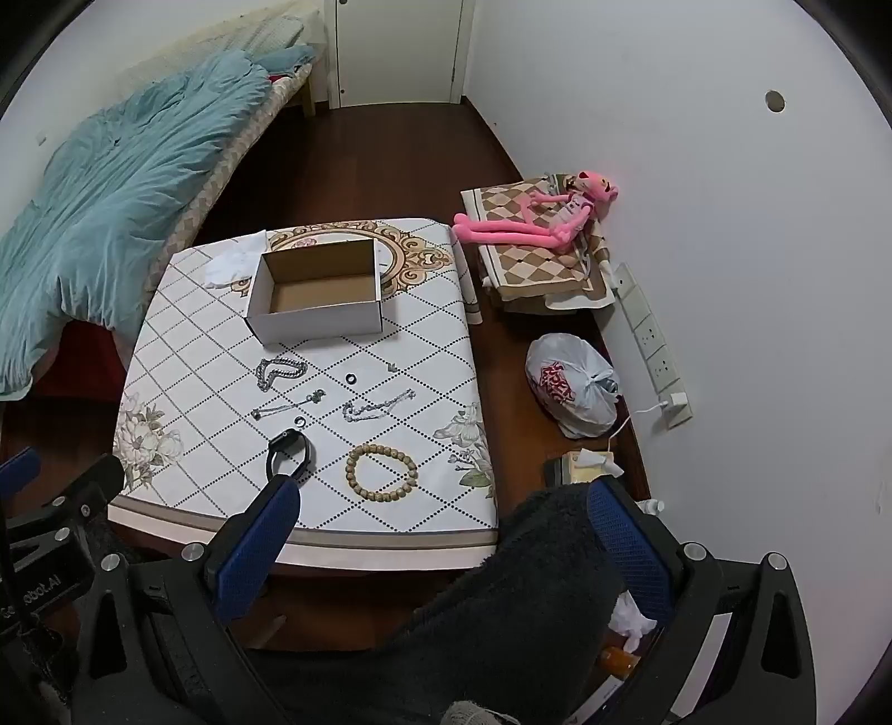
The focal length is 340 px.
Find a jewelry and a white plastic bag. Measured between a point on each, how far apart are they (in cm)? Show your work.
Jewelry: at (357, 452), depth: about 39.1 cm
White plastic bag: at (571, 378), depth: about 77.2 cm
Offset across the image: about 41.2 cm
Depth offset = 77.2 - 39.1 = 38.1 cm
Straight-line distance = sqrt(offset across the image^2 + depth offset^2) = sqrt(41.2^2 + 38.1^2) = 56.1 cm
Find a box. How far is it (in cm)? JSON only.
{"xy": [323, 290], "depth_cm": 49.4}
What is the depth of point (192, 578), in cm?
5.2
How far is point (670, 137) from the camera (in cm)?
49.1
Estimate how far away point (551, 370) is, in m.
0.804
